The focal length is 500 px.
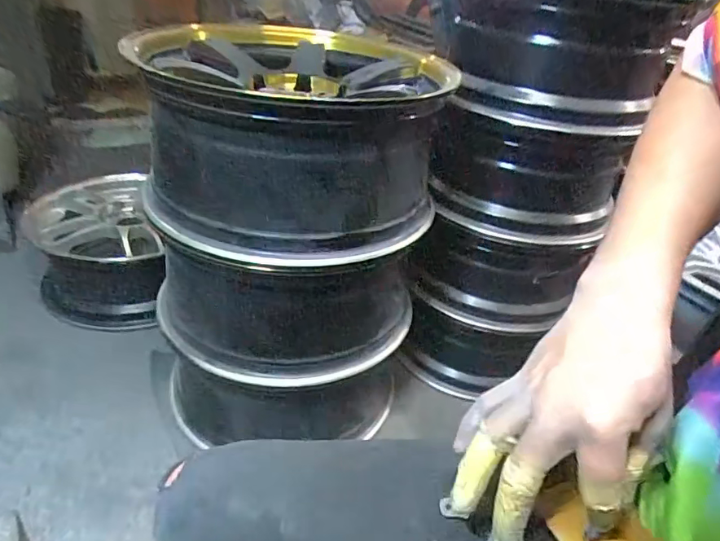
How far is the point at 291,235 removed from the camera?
651 millimetres

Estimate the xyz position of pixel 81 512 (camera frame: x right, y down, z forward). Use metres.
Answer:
(-0.439, 0.383, 0.787)

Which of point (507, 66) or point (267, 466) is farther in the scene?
point (507, 66)

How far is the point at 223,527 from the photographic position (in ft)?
1.150

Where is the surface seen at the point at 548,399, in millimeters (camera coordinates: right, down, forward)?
(110, 75, 291)

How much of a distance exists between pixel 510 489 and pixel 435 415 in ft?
2.468

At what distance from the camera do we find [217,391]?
34.25 inches

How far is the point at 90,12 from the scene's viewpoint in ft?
6.662

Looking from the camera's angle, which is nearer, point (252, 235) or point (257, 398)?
point (252, 235)

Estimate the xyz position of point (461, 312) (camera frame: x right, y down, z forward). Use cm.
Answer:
(20.0, 8.3, 98.4)

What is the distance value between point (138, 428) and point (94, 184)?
26.74 inches

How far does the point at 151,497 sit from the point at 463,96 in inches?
32.83

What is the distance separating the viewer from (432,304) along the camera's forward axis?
1002 mm

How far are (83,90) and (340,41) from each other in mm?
1475

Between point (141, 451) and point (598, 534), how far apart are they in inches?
31.20

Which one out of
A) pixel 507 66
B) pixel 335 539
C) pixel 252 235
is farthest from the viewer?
pixel 507 66

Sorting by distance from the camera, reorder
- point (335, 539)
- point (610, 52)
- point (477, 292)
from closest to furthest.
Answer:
point (335, 539), point (610, 52), point (477, 292)

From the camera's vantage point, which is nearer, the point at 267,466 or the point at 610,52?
the point at 267,466

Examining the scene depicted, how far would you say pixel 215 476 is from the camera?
1.249 feet

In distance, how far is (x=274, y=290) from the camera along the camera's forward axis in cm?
72.2

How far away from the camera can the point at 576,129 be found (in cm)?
78.2

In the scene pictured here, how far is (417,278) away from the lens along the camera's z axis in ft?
3.221

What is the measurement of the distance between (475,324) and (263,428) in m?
0.448
